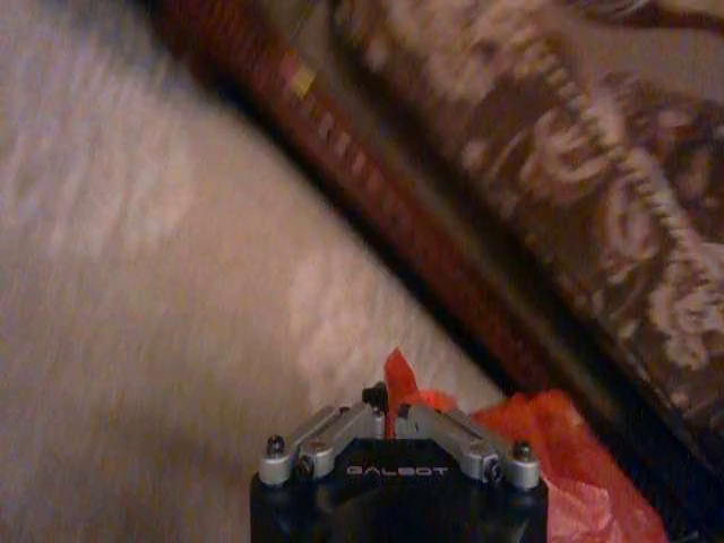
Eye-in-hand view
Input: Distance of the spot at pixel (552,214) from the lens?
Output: 615mm
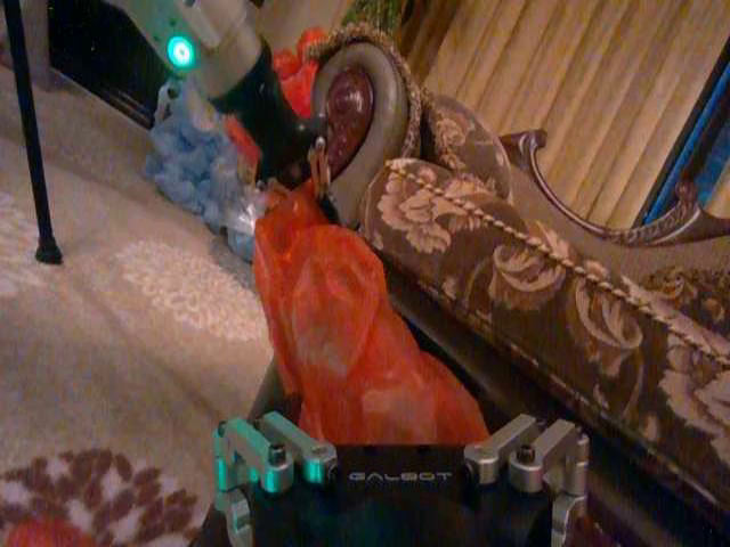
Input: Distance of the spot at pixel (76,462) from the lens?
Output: 381mm
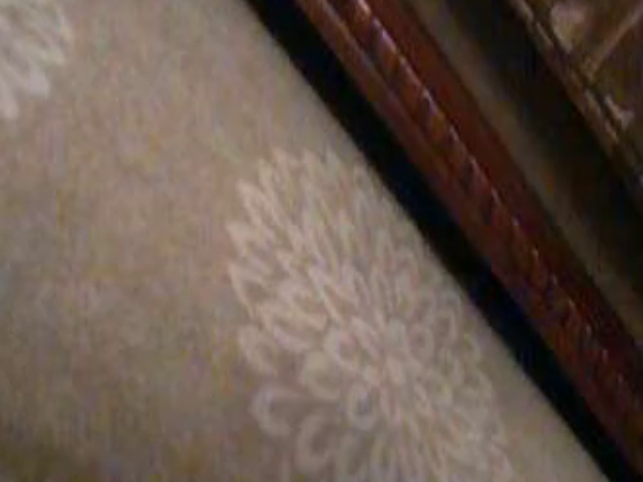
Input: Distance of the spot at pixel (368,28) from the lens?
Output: 688mm
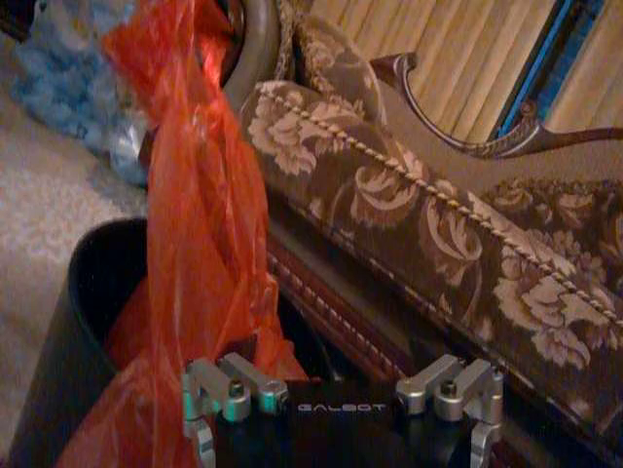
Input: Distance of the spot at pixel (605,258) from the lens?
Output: 1094mm
